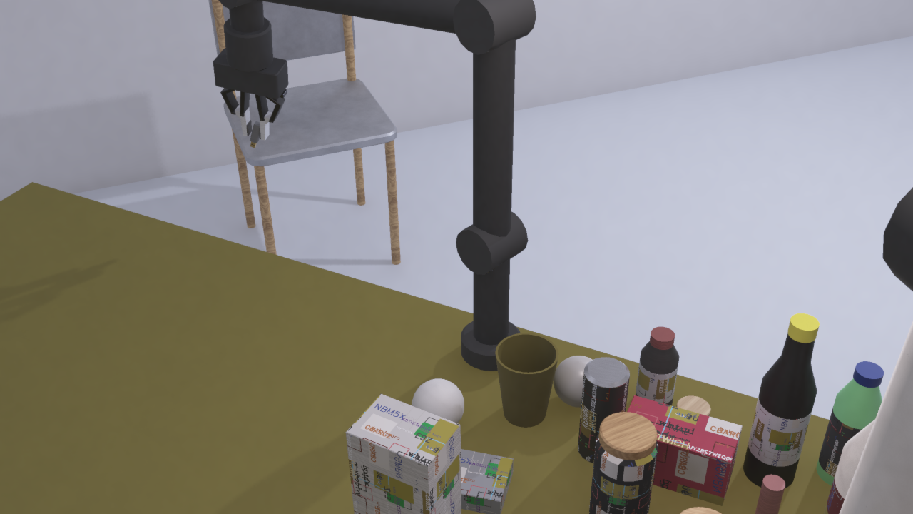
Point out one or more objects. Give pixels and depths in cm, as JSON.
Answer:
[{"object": "jar", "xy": [623, 465], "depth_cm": 104.0}]

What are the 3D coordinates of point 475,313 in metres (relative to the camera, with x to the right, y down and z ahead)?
(0.025, 0.076, 1.325)

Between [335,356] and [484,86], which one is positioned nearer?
[484,86]

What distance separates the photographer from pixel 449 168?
3.564m

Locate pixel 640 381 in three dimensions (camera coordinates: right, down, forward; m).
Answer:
(0.237, 0.160, 1.265)

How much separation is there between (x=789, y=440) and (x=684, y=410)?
0.124 m

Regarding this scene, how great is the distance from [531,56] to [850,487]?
323.6 cm

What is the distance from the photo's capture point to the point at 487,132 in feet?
3.789

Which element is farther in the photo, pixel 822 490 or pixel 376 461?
pixel 822 490

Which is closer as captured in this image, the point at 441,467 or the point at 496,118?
the point at 441,467

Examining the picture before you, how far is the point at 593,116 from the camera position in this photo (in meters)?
3.894

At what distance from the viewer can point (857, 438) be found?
3.112ft

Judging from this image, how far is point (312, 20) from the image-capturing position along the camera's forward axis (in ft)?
9.701

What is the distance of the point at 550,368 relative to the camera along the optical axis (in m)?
1.199

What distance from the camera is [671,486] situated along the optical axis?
1.163 meters

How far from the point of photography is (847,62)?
14.071 feet

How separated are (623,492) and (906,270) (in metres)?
0.509

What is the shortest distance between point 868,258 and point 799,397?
2.181 meters
